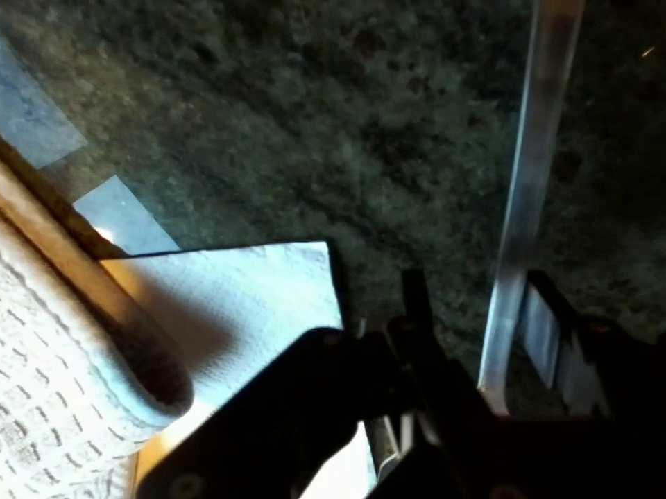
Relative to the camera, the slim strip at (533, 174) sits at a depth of 15 cm.
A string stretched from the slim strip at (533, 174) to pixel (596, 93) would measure 3 cm.
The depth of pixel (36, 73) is 18 cm.
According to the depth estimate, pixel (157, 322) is 21 cm from the camera.
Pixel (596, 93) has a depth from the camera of 15 cm.
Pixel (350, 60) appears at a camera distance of 16 cm.
